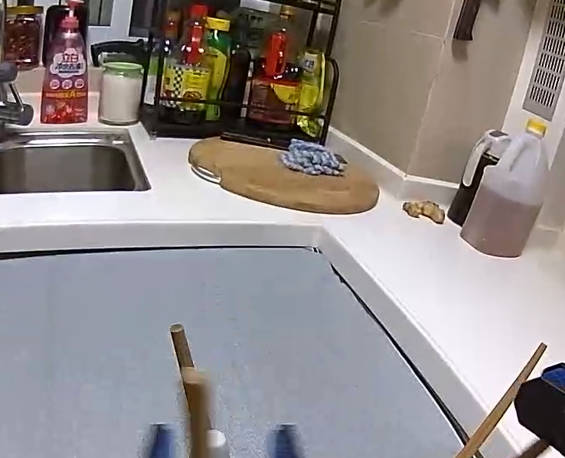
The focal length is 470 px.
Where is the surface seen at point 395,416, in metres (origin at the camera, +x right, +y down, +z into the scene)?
(0.115, 0.178, 0.425)

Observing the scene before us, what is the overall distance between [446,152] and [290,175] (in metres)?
0.309

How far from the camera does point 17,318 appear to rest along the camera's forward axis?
426mm

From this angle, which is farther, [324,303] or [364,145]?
[364,145]

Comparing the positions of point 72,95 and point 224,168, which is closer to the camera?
point 224,168

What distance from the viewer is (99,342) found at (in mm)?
427

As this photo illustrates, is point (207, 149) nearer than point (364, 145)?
Yes

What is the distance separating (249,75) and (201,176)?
0.364 metres

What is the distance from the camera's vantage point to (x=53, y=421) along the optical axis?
12.89 inches

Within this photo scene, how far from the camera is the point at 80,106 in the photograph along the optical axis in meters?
0.943

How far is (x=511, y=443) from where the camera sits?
1.172 feet

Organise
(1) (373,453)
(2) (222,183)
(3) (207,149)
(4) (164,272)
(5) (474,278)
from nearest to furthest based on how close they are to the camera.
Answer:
(1) (373,453), (4) (164,272), (5) (474,278), (2) (222,183), (3) (207,149)

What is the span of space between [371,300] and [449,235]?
0.302 m

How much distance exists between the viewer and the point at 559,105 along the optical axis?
30.09 inches

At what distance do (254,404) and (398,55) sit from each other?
0.729 m

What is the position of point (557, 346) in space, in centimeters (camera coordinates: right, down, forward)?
(37.5, 13.7, 54.2)

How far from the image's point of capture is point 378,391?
45.3 centimetres

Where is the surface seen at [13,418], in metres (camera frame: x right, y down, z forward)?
(-0.220, 0.149, 0.317)

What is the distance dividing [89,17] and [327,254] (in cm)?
83.5

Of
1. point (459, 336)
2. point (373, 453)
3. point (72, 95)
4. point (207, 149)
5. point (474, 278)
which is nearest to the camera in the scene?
point (373, 453)

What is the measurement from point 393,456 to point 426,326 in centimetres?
16.5

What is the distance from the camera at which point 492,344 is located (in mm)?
502

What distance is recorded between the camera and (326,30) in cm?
106.9
